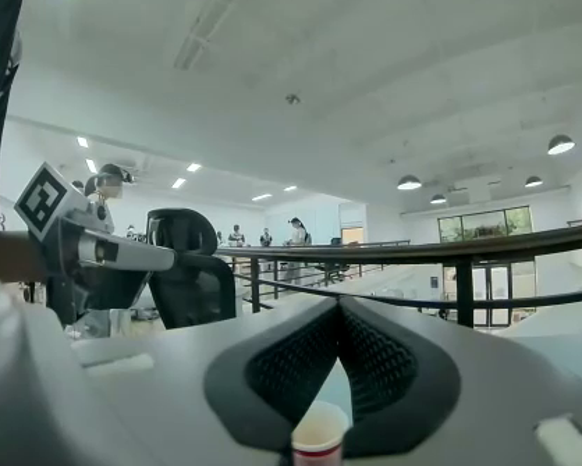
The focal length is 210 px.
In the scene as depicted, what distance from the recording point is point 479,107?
2538 millimetres

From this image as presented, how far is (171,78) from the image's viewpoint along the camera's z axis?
7.916 ft

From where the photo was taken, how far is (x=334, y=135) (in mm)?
4376

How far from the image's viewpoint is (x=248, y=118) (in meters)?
3.280

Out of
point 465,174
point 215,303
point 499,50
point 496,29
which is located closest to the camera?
point 215,303

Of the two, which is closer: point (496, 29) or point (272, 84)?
point (496, 29)

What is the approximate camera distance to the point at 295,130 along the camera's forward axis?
3832mm

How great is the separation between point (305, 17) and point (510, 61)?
3.183 m

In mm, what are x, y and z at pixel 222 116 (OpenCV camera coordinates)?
(-1164, -1782, 3039)

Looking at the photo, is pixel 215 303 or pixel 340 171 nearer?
pixel 215 303

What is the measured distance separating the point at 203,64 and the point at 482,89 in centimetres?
462.8

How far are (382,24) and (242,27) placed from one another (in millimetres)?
1735

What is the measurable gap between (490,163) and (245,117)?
6208mm

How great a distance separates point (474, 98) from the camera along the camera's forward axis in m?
2.368

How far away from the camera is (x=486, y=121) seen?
2843mm

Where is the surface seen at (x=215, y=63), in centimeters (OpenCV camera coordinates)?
(-121.6, -231.2, 242.7)

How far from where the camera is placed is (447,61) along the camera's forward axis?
1872 millimetres
